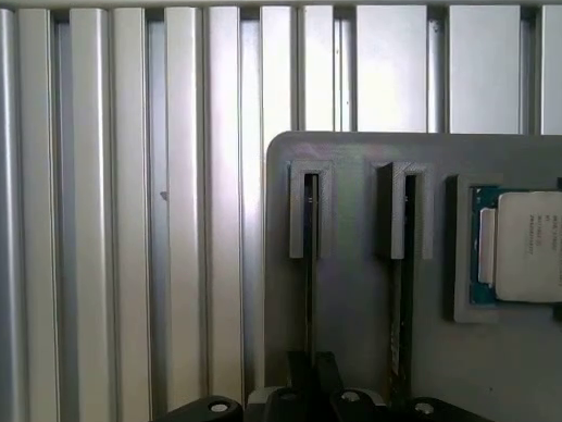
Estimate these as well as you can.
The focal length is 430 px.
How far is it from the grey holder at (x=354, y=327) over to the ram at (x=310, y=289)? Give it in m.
0.025 metres
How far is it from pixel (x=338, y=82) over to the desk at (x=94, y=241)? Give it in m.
0.126 metres
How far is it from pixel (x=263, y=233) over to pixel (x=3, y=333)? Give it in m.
0.121 metres
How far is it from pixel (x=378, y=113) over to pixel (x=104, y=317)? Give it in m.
0.146 metres
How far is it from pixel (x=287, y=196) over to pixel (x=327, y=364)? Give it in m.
0.068 metres
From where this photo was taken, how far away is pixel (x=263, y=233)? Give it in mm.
181 millimetres
